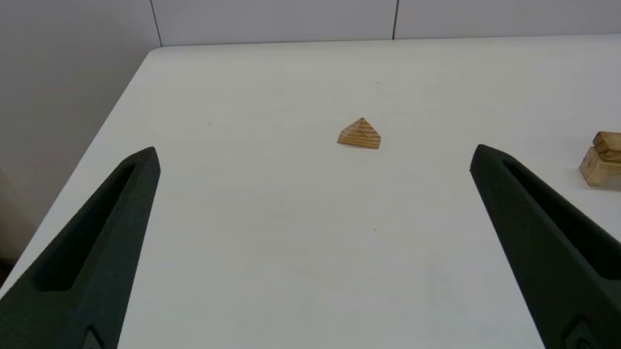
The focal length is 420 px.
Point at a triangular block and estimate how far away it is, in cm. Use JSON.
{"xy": [360, 133], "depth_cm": 48.2}
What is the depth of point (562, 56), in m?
0.636
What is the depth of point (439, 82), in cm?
58.9
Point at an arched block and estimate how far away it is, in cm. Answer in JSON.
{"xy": [613, 172], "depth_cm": 40.2}
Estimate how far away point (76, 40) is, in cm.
71.0
